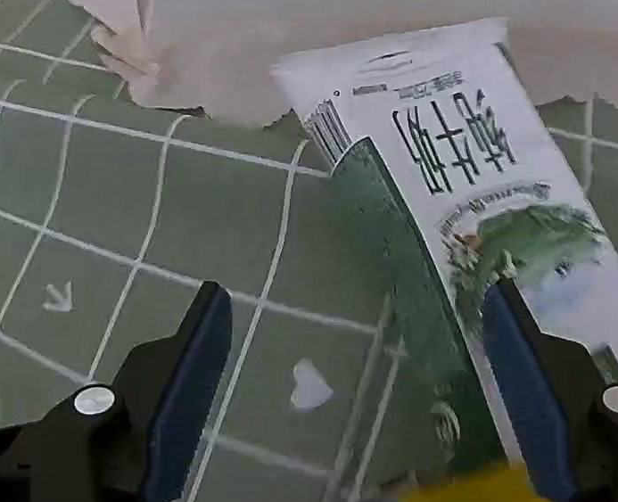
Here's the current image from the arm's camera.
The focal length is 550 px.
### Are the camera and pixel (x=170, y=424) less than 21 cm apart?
yes

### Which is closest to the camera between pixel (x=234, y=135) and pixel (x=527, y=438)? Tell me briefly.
Pixel (x=527, y=438), by the look of it.

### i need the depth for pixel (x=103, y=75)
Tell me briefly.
Somewhere near 23.9 cm.

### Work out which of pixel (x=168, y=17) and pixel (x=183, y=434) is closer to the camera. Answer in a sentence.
That would be pixel (x=183, y=434).

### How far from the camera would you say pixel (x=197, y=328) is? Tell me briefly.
About 10.9 cm from the camera.

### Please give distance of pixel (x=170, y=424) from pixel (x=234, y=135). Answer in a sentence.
I get 14.4 cm.

